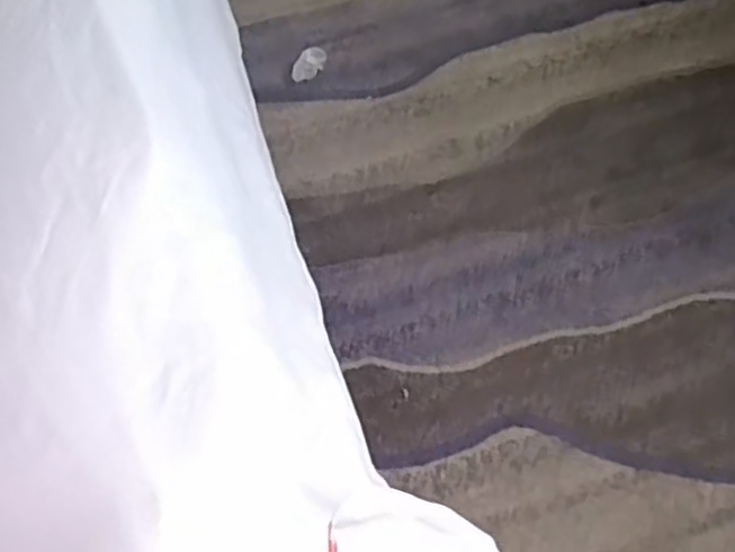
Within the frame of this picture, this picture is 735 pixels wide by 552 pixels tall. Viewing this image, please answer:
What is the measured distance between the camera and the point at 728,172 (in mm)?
950

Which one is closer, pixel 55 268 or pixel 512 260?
pixel 55 268

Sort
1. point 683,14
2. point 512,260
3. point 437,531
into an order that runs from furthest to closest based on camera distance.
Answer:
point 683,14 > point 512,260 > point 437,531

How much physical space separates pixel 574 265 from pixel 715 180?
226mm

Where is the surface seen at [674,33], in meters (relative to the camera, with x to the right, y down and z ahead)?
(0.458, -0.362, 1.127)

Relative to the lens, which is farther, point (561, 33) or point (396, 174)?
point (561, 33)

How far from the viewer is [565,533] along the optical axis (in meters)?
0.72

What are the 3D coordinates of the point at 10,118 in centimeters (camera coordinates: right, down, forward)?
(-14.0, -6.2, 29.7)

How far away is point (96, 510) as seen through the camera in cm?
20.1

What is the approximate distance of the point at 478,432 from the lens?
776mm

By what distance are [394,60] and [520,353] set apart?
1.679 ft

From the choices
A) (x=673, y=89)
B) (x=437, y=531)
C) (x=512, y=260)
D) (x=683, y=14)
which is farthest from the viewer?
(x=683, y=14)

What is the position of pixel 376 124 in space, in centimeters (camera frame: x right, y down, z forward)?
(1.2, -20.8, 103.8)

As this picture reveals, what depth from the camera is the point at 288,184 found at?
97.8cm

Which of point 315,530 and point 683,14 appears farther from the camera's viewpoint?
point 683,14

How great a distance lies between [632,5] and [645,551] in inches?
32.97

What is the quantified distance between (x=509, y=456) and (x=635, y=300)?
0.795 feet

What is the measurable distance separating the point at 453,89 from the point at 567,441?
530 mm

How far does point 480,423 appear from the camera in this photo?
782mm

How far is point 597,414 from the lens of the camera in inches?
30.82

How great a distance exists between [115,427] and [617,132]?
91.3 centimetres

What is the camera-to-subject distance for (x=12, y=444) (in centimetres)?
20.9

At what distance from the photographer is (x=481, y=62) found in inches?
43.30
